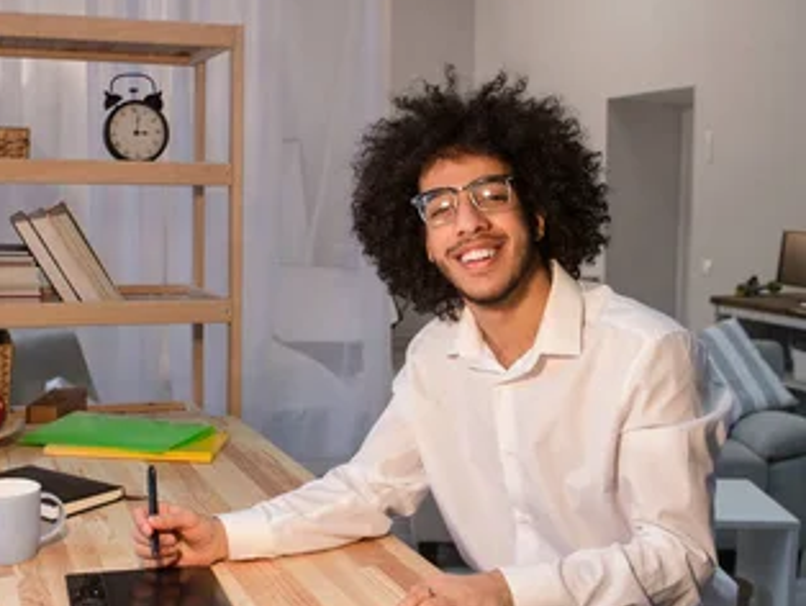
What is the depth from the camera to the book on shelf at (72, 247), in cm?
230.5
